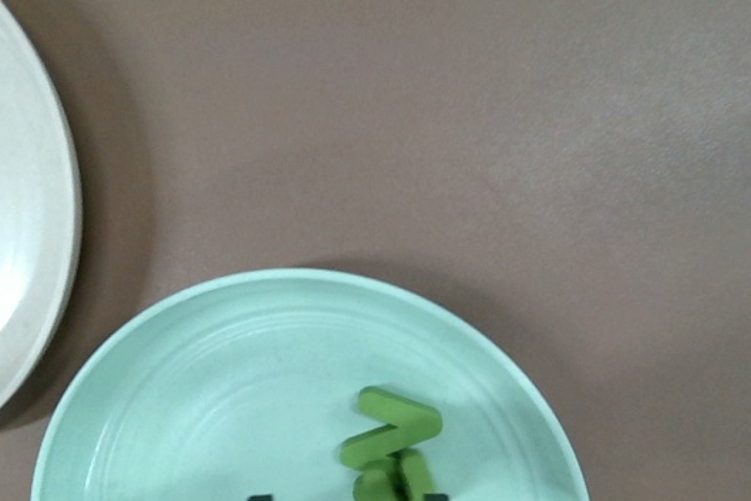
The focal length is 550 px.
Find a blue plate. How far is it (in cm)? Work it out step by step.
Position in the image: (215, 402)
Edges: (39, 463), (576, 463)
Span in the image = 576 - 39 = 537 px
Real span ≈ 19.5 cm
Depth = focal length · real span / span in the image = 550 · 19.5 / 537 = 20.0 cm
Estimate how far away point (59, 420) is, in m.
0.202
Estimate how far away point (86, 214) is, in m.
0.214
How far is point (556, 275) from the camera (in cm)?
19.8
